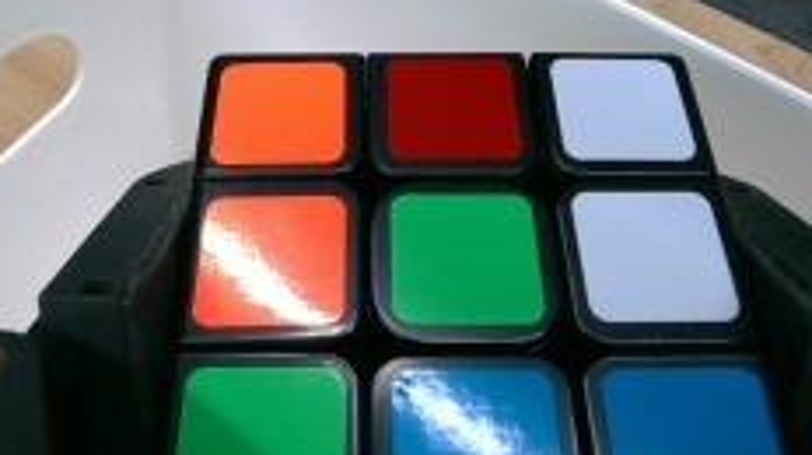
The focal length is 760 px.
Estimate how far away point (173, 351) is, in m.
0.08
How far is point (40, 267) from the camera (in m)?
0.23
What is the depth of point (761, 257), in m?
0.08
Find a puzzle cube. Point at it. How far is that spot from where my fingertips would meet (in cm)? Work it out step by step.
Where the fingertips would meet: at (436, 236), depth: about 11.2 cm
Puzzle cube: at (474, 306), depth: about 8.0 cm
Ahead = object depth - fingertip depth = 8.0 - 11.2 = -3.2 cm
Right of the fingertips: about 0.1 cm
Down from the fingertips: about 0.5 cm
Distance = sqrt(ahead^2 + right^2 + down^2) = sqrt((-3.2)^2 + 0.1^2 + 0.5^2) = 3.2 cm
